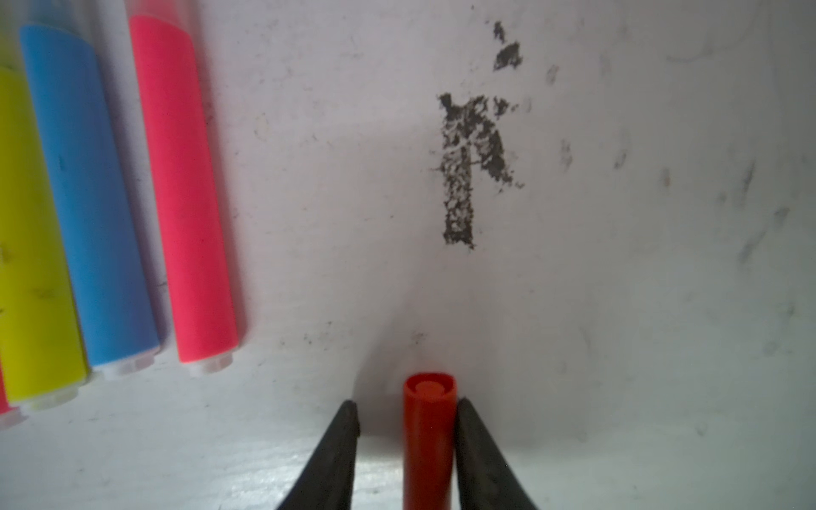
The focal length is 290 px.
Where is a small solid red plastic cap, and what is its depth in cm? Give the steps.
Location: (429, 390)
Opposite edges: (403, 441), (453, 441)
Apparent size = 453 − 403 = 50 px
Physical size ≈ 1.5 cm
Distance from the camera = focal length × physical size / apparent size = 290 × 1.5 / 50 = 8.7 cm
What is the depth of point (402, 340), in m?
0.096
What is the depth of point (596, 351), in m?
0.095
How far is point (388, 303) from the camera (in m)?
0.096
